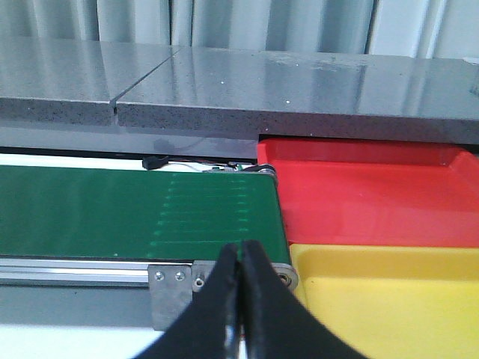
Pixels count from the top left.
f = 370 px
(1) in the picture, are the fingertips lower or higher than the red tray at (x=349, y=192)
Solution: Lower.
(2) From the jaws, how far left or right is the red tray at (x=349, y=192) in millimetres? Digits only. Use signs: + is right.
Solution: +150
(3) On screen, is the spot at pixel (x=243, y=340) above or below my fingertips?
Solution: Below.
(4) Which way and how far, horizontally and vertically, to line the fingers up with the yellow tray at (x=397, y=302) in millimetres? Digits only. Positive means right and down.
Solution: +142, +161
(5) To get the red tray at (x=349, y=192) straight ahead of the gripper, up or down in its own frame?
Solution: down
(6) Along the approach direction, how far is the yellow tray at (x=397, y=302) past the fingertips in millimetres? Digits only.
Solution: 179
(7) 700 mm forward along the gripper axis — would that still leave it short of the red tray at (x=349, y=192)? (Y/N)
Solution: N.
